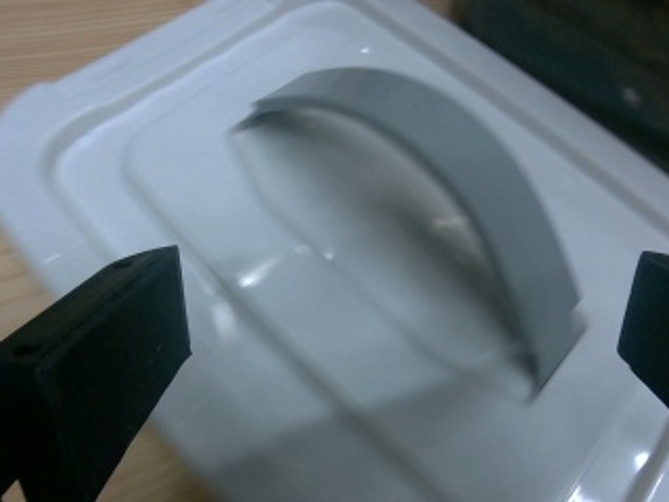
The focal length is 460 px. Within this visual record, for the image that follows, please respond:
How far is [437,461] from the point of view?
0.418 feet

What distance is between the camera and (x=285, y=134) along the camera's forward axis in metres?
0.169

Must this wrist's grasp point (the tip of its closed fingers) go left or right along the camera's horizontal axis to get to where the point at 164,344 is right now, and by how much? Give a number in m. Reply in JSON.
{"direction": "left", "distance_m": 0.046}

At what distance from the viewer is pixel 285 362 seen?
0.139 m

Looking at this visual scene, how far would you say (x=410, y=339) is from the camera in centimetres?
14.1

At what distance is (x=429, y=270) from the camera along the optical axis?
5.89 inches

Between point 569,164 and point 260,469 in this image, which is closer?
point 260,469

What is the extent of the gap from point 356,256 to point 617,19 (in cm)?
16.2

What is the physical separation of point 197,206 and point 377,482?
0.103 m

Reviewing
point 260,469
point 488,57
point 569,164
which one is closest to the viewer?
point 260,469

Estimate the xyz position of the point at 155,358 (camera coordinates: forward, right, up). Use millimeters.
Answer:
(79, -30, -18)

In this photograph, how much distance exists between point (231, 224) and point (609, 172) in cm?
14.2

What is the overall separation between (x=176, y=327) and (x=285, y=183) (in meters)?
0.086

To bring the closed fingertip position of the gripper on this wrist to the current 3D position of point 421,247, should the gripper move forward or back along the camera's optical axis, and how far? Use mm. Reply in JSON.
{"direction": "forward", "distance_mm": 40}

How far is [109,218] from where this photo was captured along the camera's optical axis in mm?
154

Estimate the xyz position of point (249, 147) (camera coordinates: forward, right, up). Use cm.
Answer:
(16.6, -3.0, 3.7)

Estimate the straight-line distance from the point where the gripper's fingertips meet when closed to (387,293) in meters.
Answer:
0.035

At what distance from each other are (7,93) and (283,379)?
147 millimetres

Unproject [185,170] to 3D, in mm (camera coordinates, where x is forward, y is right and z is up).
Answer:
(162, -52, 28)

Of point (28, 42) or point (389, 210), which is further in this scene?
point (28, 42)

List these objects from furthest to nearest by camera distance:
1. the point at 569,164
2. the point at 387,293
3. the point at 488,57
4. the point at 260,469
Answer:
the point at 488,57
the point at 569,164
the point at 387,293
the point at 260,469

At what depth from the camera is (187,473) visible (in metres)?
0.126

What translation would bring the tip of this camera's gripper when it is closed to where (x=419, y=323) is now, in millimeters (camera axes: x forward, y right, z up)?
(31, 11, -15)

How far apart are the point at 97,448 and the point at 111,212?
4.12 inches

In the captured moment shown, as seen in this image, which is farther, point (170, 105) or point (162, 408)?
point (170, 105)

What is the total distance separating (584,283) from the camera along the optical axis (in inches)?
5.88

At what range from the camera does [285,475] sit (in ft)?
0.412
